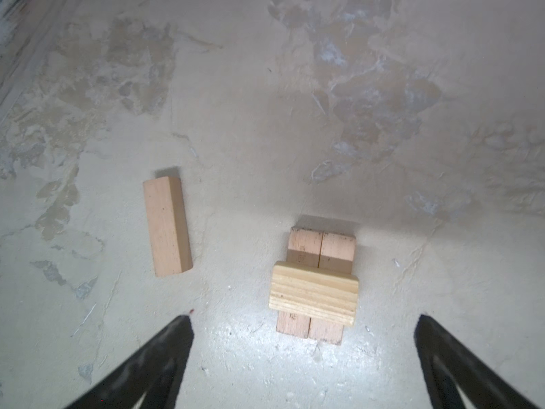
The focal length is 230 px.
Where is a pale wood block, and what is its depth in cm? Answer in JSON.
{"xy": [163, 193], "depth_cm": 18.9}
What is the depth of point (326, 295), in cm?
15.7
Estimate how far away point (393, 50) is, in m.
0.182
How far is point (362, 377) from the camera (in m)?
0.180
